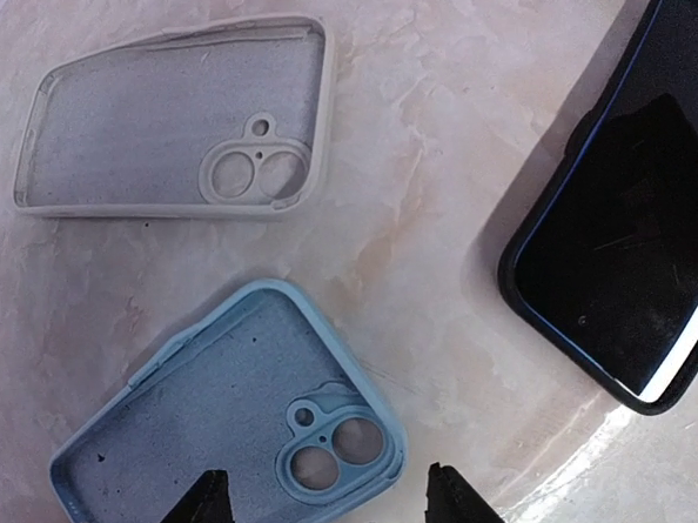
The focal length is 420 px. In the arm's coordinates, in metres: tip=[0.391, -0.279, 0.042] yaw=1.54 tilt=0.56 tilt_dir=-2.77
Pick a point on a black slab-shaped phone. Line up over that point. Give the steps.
Black slab-shaped phone: pixel (599, 263)
Spot straight below the gripper: (352, 447)
Error right in the picture ≈ 0.075 m
Error up in the picture ≈ 0.054 m
Picture right, in the arm's axes = (cos(yaw), sin(yaw)) = (cos(1.54), sin(1.54)) = (0.031, 1.000)
Picture up, in the arm's axes = (-sin(yaw), cos(yaw)) = (-1.000, 0.031)
Move = error right × picture right + error up × picture up = 0.075 × (0.031, 1.000) + 0.054 × (-1.000, 0.031) = (-0.052, 0.077) m
New position = tip + move = (0.391, -0.279) + (-0.052, 0.077) = (0.339, -0.202) m
Distance to move = √((-0.052)² + 0.077²) = 0.093 m
Lined up to begin with (within 0.02 m)? 0.093 ≥ 0.02, so no
